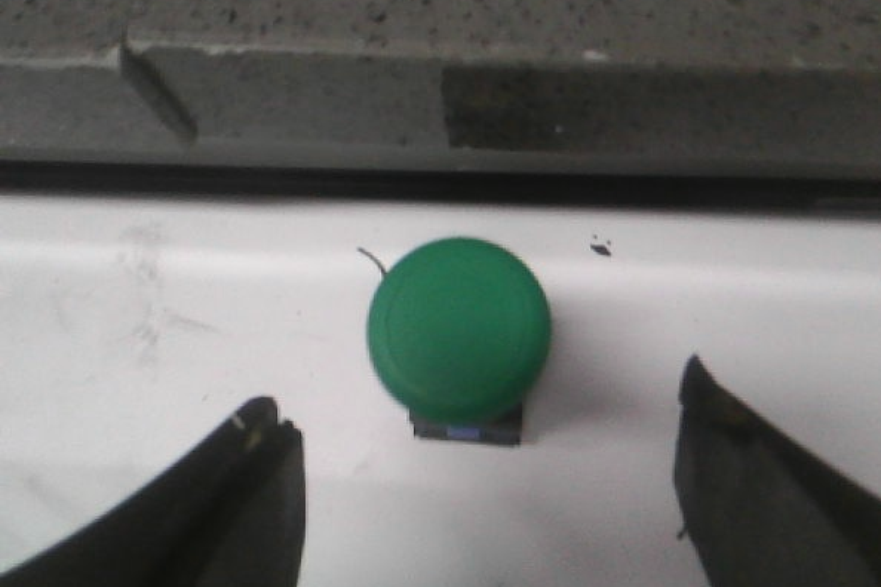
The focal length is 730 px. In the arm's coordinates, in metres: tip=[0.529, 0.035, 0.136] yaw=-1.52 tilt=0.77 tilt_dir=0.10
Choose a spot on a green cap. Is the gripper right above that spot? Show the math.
Green cap: pixel (460, 314)
Going straight down, the gripper lands at: (508, 495)
Offset right in the picture ≈ -0.007 m
Offset up in the picture ≈ 0.029 m
Picture right, in the arm's axes = (cos(yaw), sin(yaw)) = (cos(-1.52), sin(-1.52)) = (0.051, -0.999)
Picture up, in the arm's axes = (-sin(yaw), cos(yaw)) = (0.999, 0.051)
Move = offset right · picture right + offset up · picture up = -0.007 · (0.051, -0.999) + 0.029 · (0.999, 0.051) = (0.029, 0.008) m
Goal = tip + move = (0.529, 0.035) + (0.029, 0.008) = (0.558, 0.043) m
Length of the move = √(0.029² + 0.008²) = 0.030 m
Lined up (within 0.02 m)? 0.030 ≥ 0.02, so no
